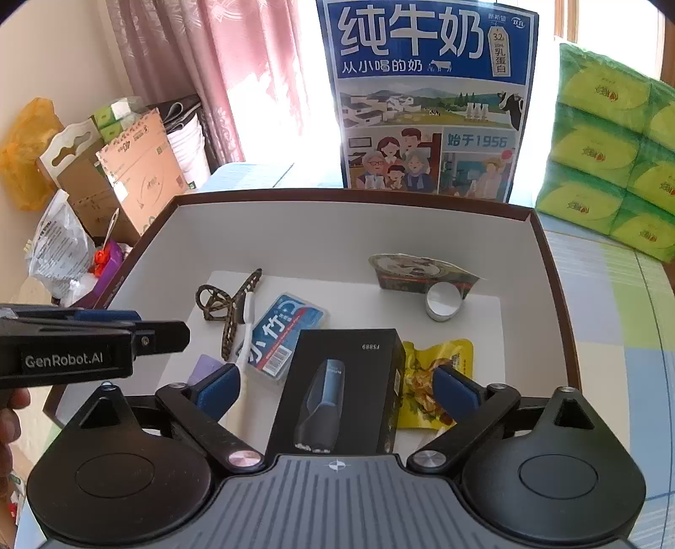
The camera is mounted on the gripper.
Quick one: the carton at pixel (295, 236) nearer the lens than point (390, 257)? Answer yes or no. No
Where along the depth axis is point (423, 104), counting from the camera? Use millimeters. 279 millimeters
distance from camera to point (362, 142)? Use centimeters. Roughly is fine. 32 centimeters
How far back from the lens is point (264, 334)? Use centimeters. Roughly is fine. 27 centimeters
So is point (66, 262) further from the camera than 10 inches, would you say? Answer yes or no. Yes
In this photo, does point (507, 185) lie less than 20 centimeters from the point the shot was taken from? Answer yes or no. No
